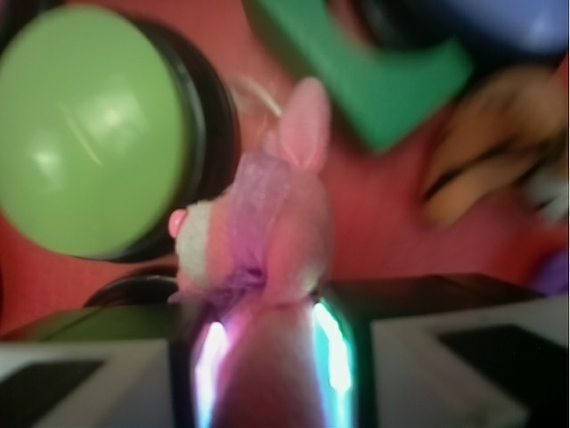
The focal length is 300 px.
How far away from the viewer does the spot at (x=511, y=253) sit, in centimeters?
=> 10.3 cm.
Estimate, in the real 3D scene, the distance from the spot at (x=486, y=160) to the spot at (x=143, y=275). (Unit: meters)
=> 0.119 m.
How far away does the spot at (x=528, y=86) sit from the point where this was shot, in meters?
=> 0.061 m.
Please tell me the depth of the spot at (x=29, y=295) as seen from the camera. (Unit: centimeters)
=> 12.8 cm.
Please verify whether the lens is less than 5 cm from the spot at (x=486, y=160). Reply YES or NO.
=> NO.
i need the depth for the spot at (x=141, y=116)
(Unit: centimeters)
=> 7.5 cm.
